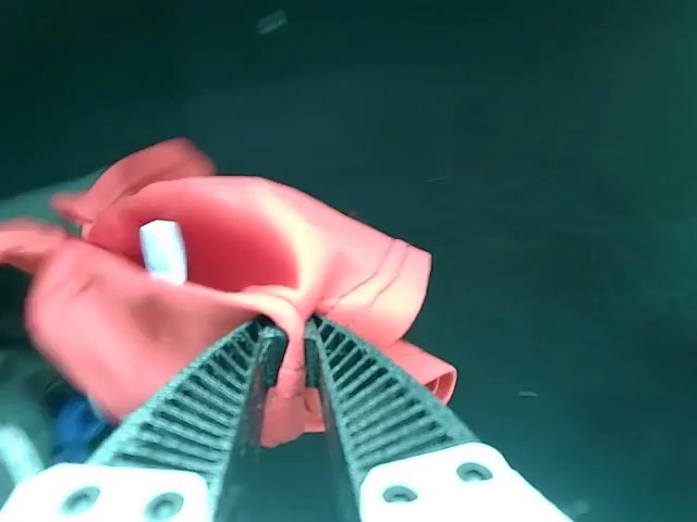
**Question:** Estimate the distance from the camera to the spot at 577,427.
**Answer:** Close to 0.305 m.

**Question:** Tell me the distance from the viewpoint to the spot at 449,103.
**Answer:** Estimated at 0.358 m.

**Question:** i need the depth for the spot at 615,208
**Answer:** Close to 0.331 m.

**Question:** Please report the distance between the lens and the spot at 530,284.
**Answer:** The spot at 530,284 sits about 0.327 m away.

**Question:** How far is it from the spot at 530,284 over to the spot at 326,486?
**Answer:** The distance is about 0.194 m.

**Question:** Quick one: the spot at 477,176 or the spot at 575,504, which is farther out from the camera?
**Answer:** The spot at 477,176 sits farther back.

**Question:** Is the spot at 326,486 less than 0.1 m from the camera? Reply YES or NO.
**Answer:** NO.

